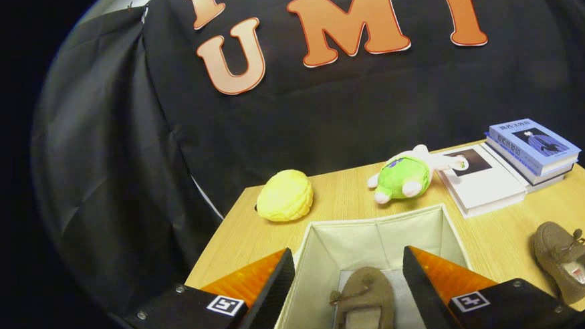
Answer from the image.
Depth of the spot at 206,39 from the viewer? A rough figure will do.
68 centimeters
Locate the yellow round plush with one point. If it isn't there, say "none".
285,196
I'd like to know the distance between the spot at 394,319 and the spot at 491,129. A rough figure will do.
60 centimeters
